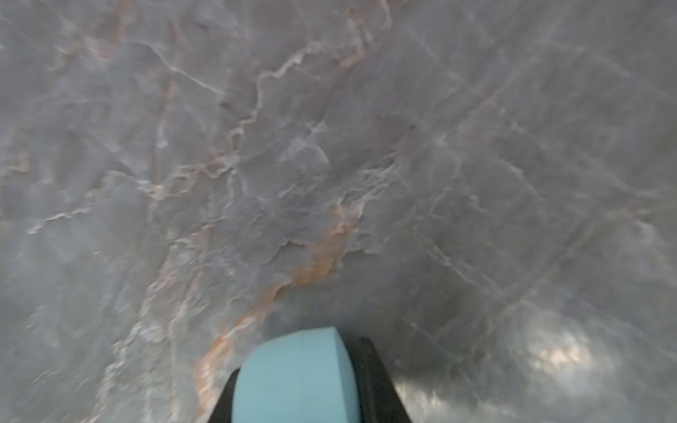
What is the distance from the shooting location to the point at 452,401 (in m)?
0.10

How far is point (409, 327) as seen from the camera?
0.333 feet

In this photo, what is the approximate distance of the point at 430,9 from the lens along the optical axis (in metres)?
0.10

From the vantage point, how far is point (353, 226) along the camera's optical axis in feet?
0.34

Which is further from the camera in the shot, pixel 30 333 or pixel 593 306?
pixel 30 333

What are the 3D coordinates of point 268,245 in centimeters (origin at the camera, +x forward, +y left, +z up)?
(10.7, 2.3, -1.0)

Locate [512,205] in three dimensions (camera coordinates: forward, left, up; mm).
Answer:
(96, -47, 2)

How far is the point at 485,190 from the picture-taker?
0.10 m

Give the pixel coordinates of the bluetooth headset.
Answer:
[296,414]

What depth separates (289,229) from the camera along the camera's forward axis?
0.346ft

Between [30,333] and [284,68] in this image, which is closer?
[284,68]

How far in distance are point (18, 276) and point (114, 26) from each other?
0.330 feet

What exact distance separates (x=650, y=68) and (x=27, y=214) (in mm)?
206

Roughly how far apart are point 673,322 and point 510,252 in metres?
0.04

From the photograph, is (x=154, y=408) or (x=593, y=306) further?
(x=154, y=408)

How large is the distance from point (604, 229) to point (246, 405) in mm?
97

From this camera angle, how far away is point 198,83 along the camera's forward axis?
10.8 centimetres

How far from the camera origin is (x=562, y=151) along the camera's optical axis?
0.09 m
